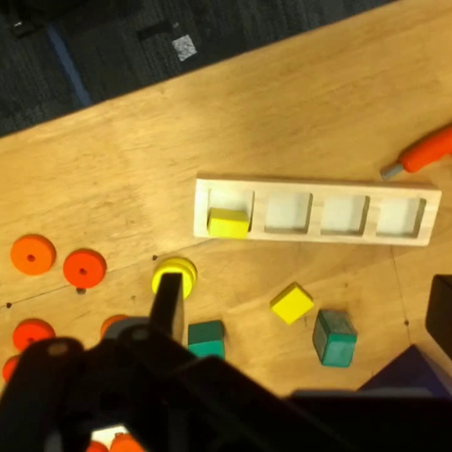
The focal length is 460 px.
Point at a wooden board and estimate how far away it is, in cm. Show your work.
Pixel: (383, 225)
Edge pixels: (194, 206), (435, 215)
Apparent size = √((435 - 194)² + (215 - 206)²) = 241 px
True size ≈ 21.4 cm
Distance = focal length · true size / apparent size = 460 · 21.4 / 241 = 40.8 cm
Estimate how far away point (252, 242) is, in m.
0.42
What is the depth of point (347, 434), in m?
0.08
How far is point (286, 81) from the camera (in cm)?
37.0
